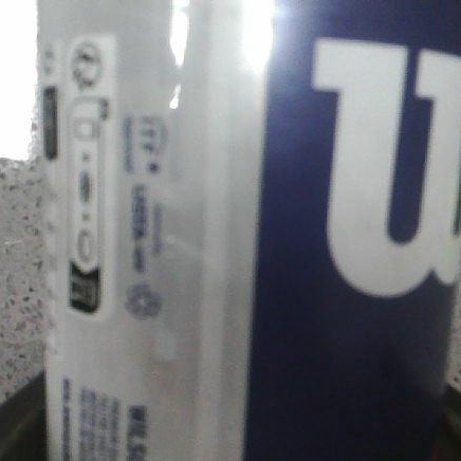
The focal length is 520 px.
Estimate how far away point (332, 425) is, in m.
0.068
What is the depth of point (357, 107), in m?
0.063
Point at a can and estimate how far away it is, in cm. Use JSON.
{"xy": [255, 159], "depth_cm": 6.1}
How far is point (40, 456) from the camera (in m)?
0.083
